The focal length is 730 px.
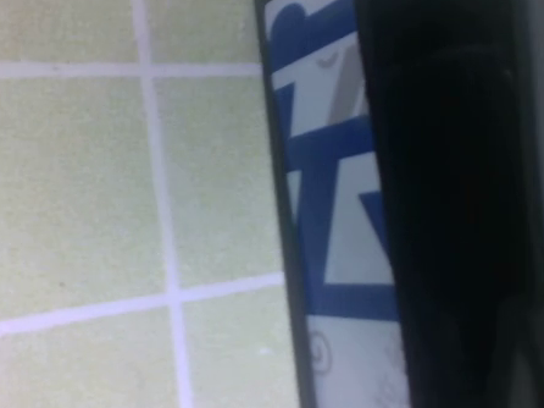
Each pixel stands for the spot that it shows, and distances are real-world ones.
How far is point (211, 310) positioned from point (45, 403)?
1.46 inches

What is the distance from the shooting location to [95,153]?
0.479 feet

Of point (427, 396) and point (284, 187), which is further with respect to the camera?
point (284, 187)

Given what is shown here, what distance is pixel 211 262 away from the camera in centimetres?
15.6

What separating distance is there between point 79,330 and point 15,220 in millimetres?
24

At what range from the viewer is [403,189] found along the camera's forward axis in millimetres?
138

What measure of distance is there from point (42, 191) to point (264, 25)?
0.062m

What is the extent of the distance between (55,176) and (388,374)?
0.074 m

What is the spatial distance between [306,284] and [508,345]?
5.5 centimetres

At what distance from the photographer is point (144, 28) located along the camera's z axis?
15.2 centimetres

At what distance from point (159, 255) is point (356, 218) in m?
0.041

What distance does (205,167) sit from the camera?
0.514 ft

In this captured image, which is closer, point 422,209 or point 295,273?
point 422,209

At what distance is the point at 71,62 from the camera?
5.71 inches

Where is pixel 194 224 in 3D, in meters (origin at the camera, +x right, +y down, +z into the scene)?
(-0.016, 0.004, 0.154)

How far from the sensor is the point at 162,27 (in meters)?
0.154

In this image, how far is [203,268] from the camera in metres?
0.155

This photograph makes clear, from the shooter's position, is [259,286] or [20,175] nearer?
[20,175]

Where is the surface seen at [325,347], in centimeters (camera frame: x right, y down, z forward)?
(1.1, 3.0, 15.5)

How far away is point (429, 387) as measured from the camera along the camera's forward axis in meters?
0.135

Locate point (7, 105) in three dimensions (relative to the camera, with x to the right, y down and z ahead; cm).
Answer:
(-5.0, -1.8, 13.9)
